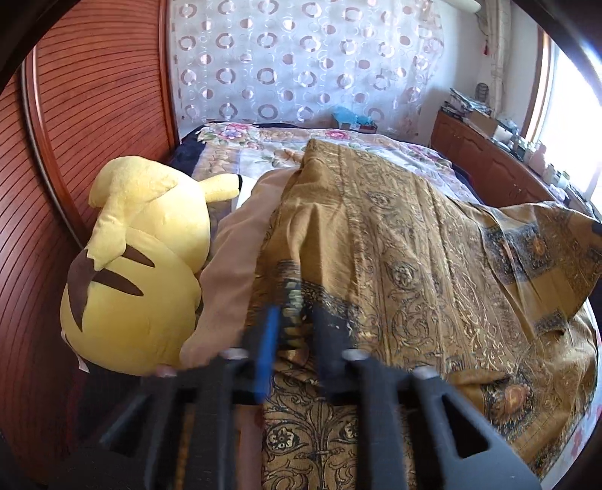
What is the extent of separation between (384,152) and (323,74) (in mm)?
976

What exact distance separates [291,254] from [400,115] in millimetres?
2147

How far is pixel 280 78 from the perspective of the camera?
141.8 centimetres

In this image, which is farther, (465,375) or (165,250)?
(165,250)

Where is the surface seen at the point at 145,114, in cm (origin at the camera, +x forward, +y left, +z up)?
(61.3, 54.9, 51.3)

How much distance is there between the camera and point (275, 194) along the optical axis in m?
0.217

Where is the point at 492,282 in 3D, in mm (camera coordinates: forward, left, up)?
(185, -217, -31)

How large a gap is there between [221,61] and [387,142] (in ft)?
4.498

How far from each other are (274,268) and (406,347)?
0.317 ft

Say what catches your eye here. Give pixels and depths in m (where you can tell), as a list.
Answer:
- gold-brown patterned garment (406, 264): 0.155 m
- wooden wardrobe (87, 124)
- big yellow plush toy (139, 264): 0.280 m

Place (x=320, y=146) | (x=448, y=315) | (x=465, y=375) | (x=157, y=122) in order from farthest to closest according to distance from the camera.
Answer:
1. (x=157, y=122)
2. (x=320, y=146)
3. (x=448, y=315)
4. (x=465, y=375)

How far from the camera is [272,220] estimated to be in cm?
17.5

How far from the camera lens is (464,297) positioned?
6.52 inches

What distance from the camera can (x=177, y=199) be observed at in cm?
34.8

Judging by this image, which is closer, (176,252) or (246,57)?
(176,252)

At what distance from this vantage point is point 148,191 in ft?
0.895

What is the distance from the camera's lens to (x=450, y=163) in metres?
1.076

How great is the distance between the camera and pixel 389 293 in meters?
0.143
